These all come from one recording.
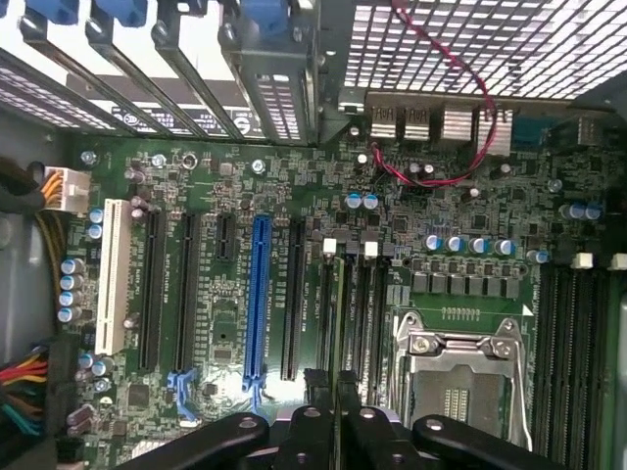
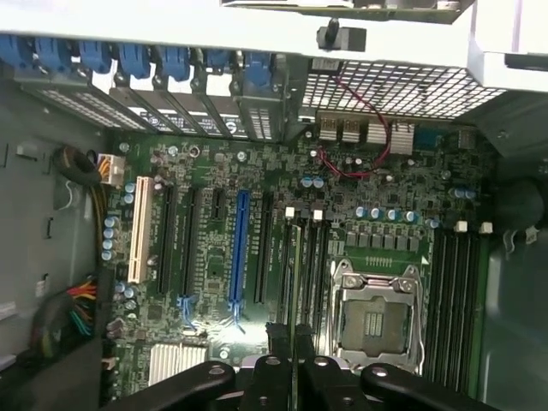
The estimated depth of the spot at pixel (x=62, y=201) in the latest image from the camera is 23.7 centimetres.
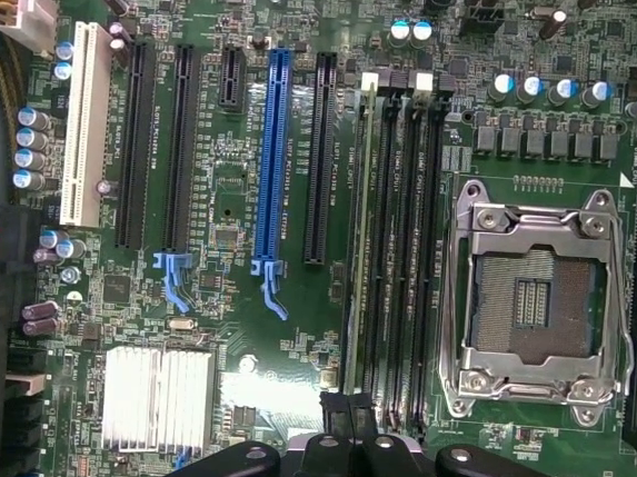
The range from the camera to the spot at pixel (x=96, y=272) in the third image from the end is 22.4 centimetres.
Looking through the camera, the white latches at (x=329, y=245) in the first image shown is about 20.5 centimetres away.
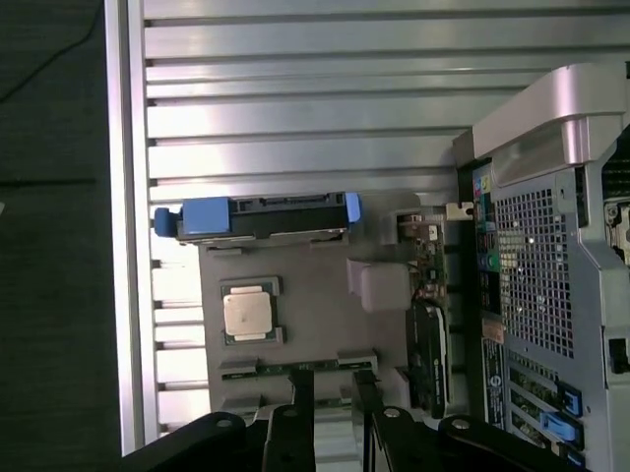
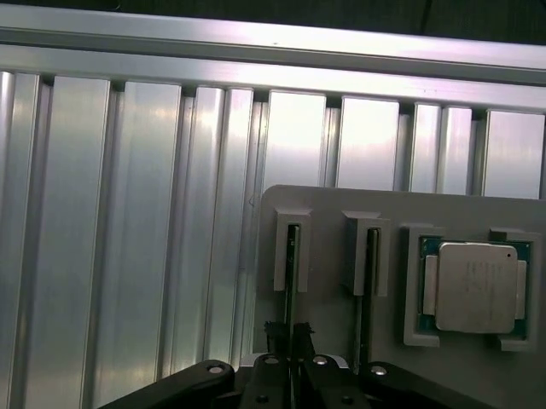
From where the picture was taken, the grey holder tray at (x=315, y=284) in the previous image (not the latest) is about 37.1 centimetres away.
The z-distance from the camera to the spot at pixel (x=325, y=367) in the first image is 21.9 centimetres.
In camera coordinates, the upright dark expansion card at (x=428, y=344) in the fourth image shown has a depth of 30.4 centimetres.
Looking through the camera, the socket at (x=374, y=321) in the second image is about 27.6 centimetres away.
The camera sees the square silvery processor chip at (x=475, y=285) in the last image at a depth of 15.7 centimetres.
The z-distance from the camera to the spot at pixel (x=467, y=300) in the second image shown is 27.5 centimetres.
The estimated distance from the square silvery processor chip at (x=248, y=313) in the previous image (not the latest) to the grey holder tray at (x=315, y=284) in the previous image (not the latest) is 6.8 centimetres.
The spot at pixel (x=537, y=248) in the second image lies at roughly 23.2 centimetres from the camera.
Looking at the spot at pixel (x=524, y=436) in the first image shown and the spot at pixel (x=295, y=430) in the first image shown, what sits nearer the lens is the spot at pixel (x=295, y=430) in the first image shown.
